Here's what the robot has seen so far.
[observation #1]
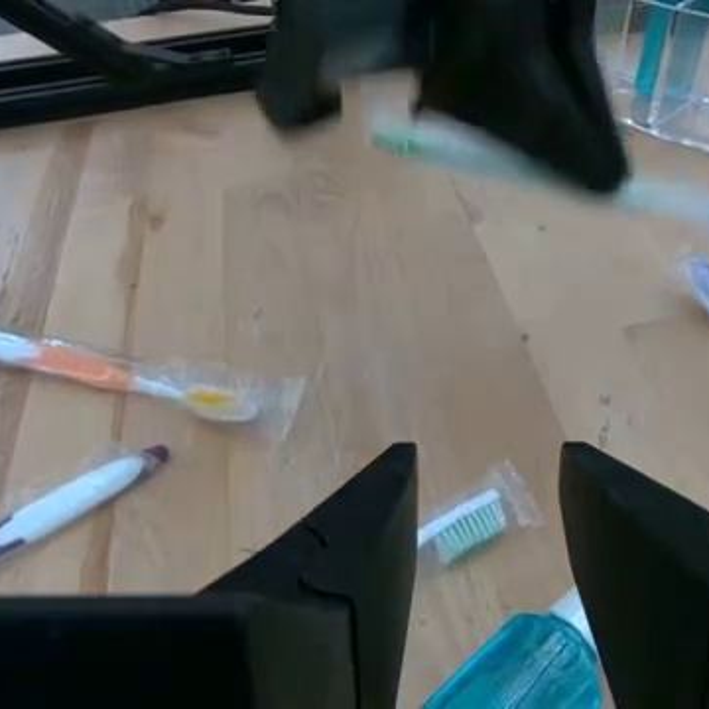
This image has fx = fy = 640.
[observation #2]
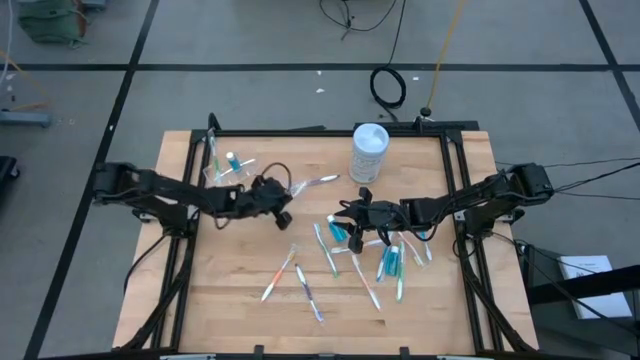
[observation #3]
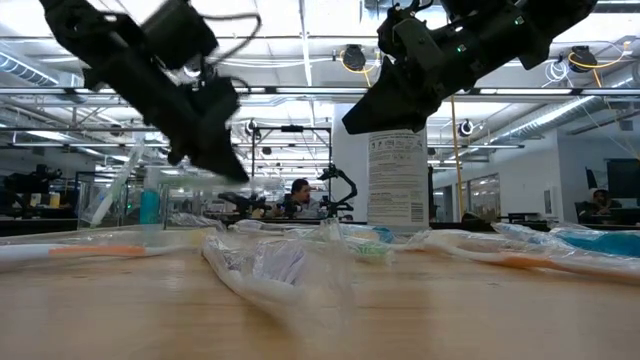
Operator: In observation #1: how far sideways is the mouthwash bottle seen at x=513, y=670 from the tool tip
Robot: 0.6 inches to the right.
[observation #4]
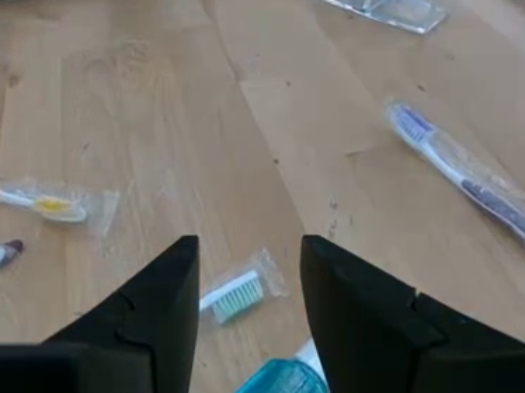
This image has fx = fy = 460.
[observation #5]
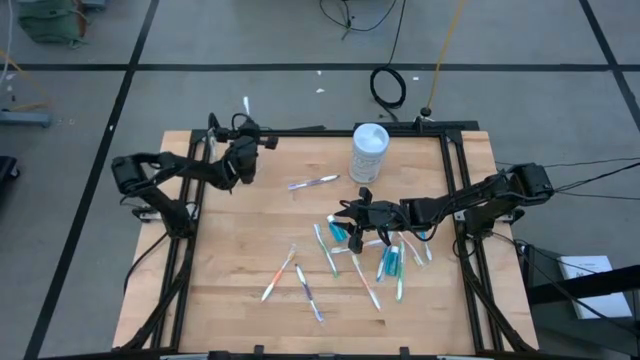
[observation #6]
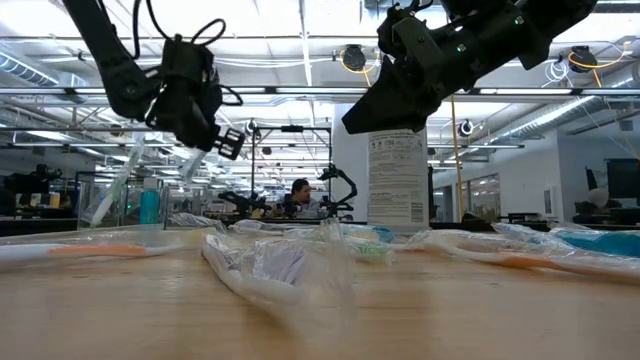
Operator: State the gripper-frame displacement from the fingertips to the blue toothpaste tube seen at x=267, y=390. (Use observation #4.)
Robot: 0.6 inches to the right, 3.9 inches down, 2.1 inches forward.
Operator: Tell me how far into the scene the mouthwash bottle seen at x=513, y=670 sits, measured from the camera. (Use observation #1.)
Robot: 7.6 inches.
